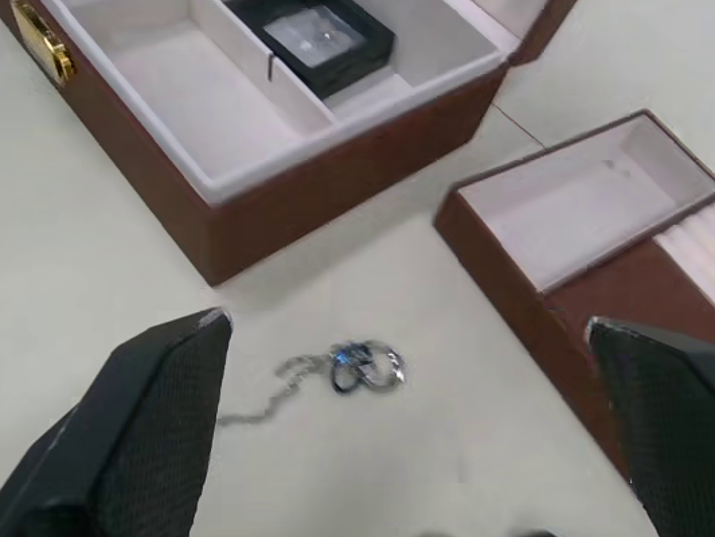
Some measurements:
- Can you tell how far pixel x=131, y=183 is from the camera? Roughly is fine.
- It's roughly 24 cm from the lens.
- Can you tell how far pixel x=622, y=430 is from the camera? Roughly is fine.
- It's roughly 9 cm from the lens.
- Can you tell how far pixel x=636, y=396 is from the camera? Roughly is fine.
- It's roughly 9 cm from the lens.
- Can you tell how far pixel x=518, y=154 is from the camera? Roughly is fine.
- It's roughly 31 cm from the lens.
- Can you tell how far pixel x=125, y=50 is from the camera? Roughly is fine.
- It's roughly 29 cm from the lens.
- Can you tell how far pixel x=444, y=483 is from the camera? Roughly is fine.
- It's roughly 19 cm from the lens.
